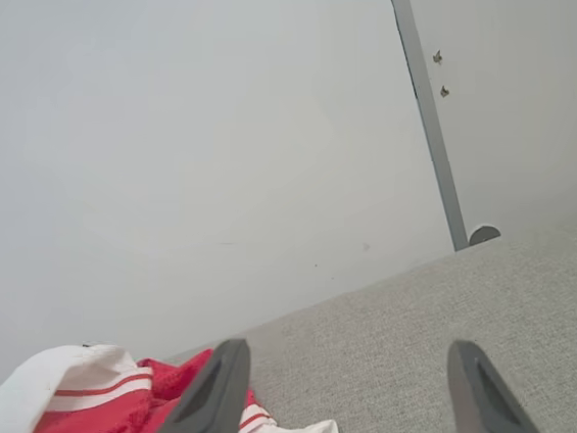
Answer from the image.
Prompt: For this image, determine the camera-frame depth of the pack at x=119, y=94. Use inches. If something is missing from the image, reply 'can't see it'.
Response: can't see it

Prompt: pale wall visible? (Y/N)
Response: Y

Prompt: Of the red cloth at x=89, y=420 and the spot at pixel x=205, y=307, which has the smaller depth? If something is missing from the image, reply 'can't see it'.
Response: Looks like the red cloth at x=89, y=420.

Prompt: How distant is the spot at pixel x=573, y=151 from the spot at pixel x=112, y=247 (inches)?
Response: About 20.5 in.

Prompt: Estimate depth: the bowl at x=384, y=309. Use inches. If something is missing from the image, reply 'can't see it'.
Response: can't see it

